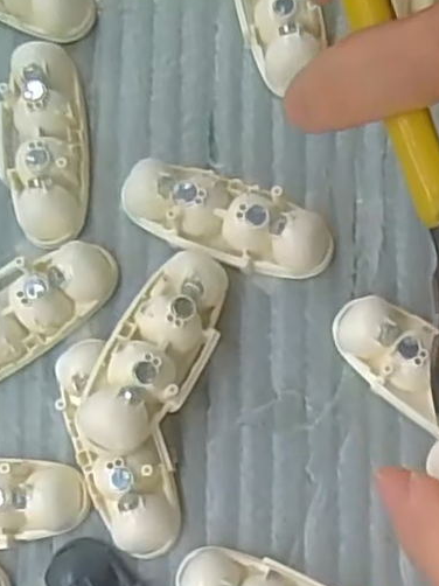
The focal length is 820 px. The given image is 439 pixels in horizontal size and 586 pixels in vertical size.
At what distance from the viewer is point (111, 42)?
0.891 ft

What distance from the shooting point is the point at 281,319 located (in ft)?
0.79

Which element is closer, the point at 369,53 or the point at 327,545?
the point at 369,53

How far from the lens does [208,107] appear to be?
26.1 centimetres

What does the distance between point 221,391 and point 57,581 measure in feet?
0.23

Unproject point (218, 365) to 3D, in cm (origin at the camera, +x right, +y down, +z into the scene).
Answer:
(0.0, 2.2, 23.9)

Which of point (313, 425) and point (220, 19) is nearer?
point (313, 425)

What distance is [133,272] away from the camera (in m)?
0.25

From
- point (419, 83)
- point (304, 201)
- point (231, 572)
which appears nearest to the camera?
point (419, 83)

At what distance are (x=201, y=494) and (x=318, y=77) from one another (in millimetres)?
120

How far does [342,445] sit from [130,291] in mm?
79

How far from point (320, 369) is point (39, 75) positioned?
0.12 metres

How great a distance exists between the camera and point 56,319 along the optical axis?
0.24 meters

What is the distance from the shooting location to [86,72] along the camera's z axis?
0.884 feet

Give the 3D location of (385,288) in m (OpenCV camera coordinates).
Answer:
(0.049, -0.001, 0.240)

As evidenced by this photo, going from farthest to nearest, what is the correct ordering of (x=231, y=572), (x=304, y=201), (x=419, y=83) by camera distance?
(x=304, y=201), (x=231, y=572), (x=419, y=83)

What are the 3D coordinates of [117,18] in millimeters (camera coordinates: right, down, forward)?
(-32, -87, 273)

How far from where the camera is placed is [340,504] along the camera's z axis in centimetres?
22.4

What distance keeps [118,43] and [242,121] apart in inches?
1.93

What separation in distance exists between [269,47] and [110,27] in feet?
0.18

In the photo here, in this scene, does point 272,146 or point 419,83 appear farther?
point 272,146

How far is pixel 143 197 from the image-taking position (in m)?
0.24

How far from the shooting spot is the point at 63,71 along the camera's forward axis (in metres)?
0.26
